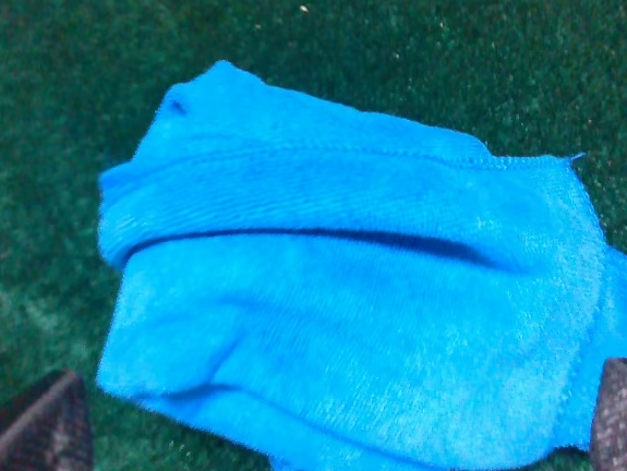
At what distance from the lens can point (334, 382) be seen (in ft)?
0.564

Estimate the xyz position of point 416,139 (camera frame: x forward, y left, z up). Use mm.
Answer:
(185, -29, 27)

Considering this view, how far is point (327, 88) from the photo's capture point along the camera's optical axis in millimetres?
220

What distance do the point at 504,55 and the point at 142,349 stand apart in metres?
0.150

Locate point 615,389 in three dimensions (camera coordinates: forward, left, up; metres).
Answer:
(0.106, -0.049, -0.025)

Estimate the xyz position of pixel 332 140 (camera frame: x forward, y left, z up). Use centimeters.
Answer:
(17.1, -0.5, 2.5)

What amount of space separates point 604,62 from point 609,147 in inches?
1.12

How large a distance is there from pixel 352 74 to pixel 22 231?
0.122 m

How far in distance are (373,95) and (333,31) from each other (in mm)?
25

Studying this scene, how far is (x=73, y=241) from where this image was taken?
0.222m

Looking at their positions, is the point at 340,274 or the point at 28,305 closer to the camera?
the point at 340,274

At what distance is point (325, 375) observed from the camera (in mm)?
172

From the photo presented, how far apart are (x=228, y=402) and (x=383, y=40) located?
0.413 feet

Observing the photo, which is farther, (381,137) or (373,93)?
(373,93)

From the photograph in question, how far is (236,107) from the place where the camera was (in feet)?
0.590

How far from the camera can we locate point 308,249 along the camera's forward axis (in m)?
0.164

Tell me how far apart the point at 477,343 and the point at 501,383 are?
16 mm

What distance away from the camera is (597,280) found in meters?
0.194

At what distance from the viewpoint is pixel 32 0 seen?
0.216 meters

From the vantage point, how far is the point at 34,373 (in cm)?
22.5
